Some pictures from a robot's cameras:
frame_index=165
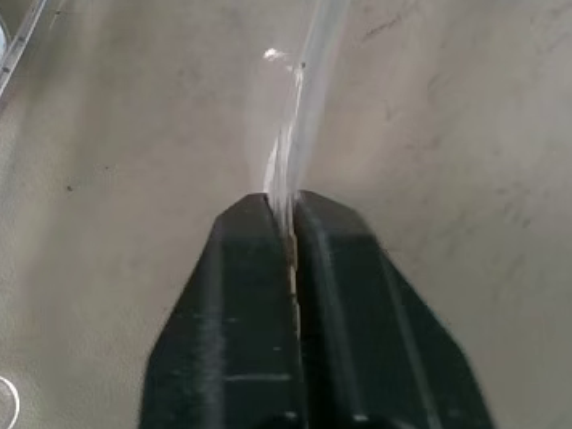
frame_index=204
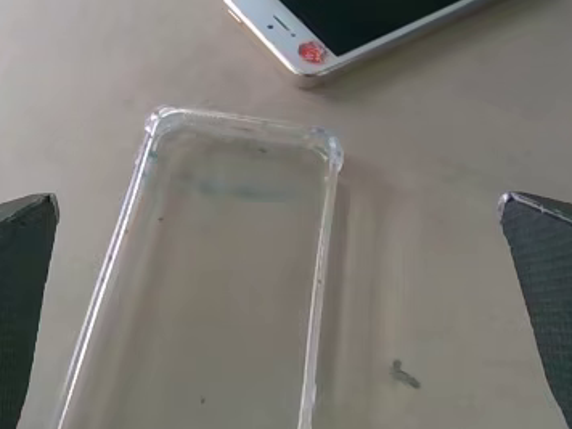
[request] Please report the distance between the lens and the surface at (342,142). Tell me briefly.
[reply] I'd estimate 21.3 cm.
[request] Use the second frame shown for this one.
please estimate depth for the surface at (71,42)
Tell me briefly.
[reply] Roughly 22.6 cm.
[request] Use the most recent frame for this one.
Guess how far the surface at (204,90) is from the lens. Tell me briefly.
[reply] Around 22.2 cm.
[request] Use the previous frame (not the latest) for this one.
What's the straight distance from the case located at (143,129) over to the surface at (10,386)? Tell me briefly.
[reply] Around 4.6 cm.
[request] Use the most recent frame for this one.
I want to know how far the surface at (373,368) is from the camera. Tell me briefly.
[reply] Estimated at 17.1 cm.
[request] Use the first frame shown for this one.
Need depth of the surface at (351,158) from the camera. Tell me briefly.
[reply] The surface at (351,158) sits about 10.7 cm away.
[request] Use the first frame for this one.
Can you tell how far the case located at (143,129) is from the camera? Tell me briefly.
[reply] I'd say 10.8 cm.
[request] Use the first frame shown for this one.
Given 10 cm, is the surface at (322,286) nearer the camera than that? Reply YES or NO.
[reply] YES
